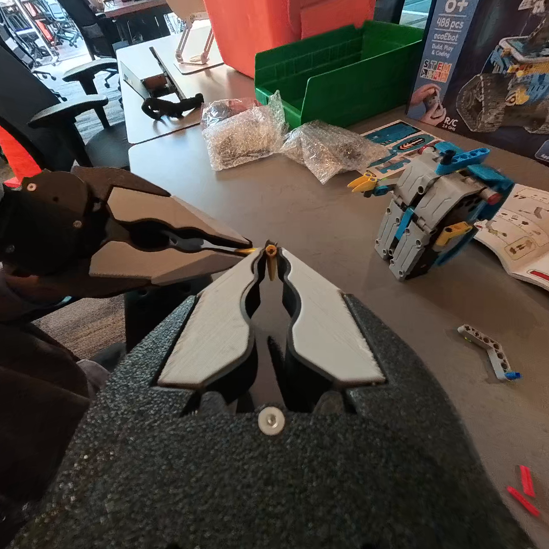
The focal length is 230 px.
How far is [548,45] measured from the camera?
27.3 cm

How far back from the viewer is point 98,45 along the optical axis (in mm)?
2156

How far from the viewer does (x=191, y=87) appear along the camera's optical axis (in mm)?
721

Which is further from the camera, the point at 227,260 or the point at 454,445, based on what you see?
the point at 227,260

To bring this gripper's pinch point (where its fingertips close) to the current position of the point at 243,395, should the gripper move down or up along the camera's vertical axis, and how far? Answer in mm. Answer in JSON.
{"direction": "down", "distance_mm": 120}

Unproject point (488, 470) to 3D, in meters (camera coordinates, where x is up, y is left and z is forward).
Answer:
(-0.139, -0.152, 0.163)

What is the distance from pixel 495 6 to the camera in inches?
11.35

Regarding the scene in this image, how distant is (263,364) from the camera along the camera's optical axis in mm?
223

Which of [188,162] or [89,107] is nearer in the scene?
[188,162]

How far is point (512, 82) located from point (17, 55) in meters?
4.630

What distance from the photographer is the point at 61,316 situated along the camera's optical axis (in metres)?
1.129

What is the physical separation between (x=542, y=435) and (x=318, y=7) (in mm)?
741

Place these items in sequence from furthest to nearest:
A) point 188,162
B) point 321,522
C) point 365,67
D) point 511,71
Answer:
point 188,162 → point 365,67 → point 511,71 → point 321,522

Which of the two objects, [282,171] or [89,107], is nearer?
[282,171]

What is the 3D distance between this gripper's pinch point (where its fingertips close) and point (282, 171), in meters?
0.302

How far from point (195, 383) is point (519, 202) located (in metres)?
0.405

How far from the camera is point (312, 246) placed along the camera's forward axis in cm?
30.1

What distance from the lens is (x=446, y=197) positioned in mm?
174

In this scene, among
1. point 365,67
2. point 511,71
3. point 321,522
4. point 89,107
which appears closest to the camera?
point 321,522

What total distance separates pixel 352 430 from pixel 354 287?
0.732 ft

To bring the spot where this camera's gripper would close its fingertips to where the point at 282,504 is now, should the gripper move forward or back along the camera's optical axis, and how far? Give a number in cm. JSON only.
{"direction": "back", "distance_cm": 11.2}

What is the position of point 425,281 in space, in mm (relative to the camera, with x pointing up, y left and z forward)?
(-7, -165, 253)

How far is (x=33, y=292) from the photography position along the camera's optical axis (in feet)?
0.695

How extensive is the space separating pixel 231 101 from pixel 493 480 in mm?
731

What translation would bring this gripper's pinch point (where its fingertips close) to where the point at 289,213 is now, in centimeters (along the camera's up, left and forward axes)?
(7.6, -2.3, 18.9)

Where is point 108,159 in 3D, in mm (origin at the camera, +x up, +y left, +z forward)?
(496, 715, 990)

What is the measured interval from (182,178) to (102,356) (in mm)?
341
